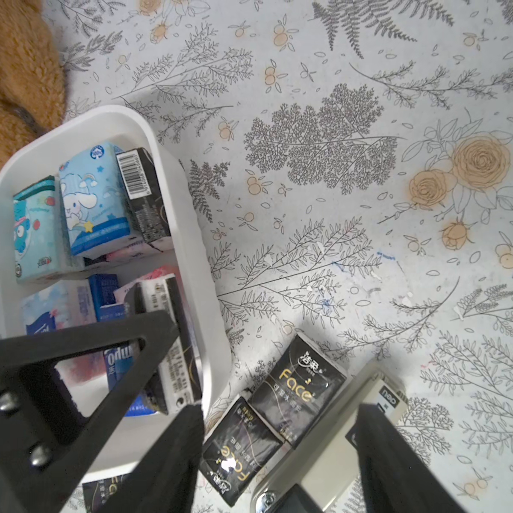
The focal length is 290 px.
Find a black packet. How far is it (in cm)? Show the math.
Pixel: (296, 392)
Endpoints: (270, 424), (323, 355)
Size in pixels = sqrt((323 - 270)**2 + (424 - 355)**2) = 87 px
Real size ~ 6.2 cm
Distance = focal length * real size / size in pixels = 290 * 6.2 / 87 = 20.7 cm
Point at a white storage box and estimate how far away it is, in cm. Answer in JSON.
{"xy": [113, 123], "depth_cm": 22.8}
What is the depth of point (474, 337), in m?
0.208
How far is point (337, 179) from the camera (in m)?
0.240
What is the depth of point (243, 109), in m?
0.266
